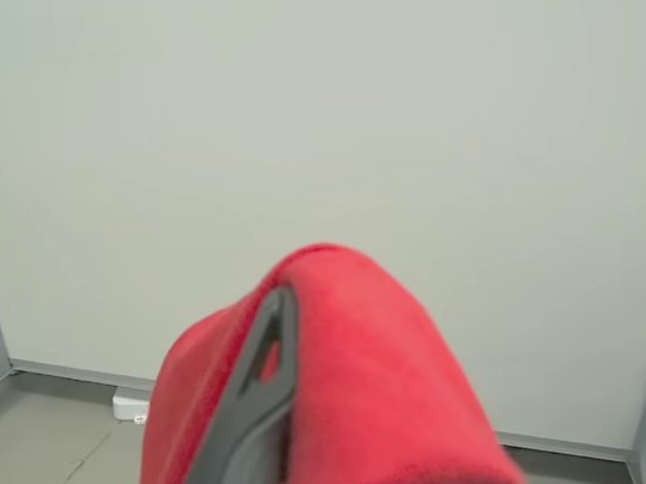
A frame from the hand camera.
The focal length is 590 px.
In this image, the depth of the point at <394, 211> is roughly sixty-eight centimetres.
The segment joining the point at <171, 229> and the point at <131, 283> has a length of eleven centimetres.
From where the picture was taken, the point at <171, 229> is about seventy-six centimetres away.
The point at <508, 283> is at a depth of sixty-eight centimetres.
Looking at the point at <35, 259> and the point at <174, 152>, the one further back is the point at <35, 259>.
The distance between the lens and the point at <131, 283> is eighty-one centimetres.
